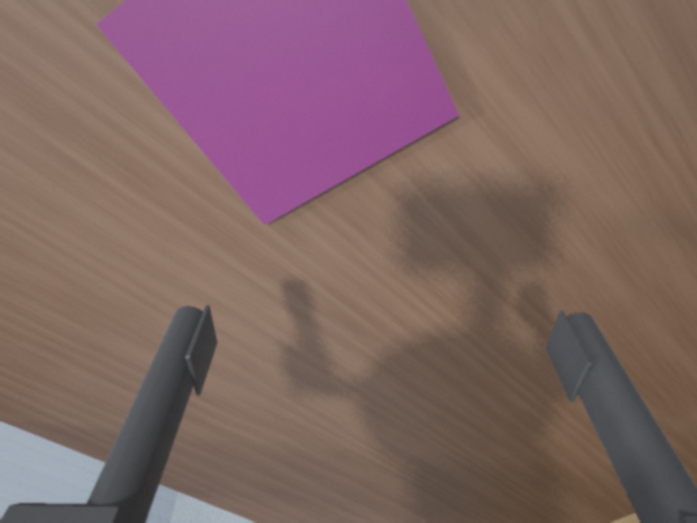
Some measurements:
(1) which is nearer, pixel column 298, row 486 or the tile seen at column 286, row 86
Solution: The tile seen at column 286, row 86.
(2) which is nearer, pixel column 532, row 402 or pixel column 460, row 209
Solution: Pixel column 460, row 209.
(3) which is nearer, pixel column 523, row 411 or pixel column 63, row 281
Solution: Pixel column 63, row 281.
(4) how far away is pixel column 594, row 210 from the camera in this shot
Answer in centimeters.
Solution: Approximately 21.4 centimeters.
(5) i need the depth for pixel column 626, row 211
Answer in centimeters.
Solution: Approximately 21.5 centimeters.
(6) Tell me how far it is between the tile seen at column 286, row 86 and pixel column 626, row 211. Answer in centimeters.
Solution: Approximately 16.4 centimeters.
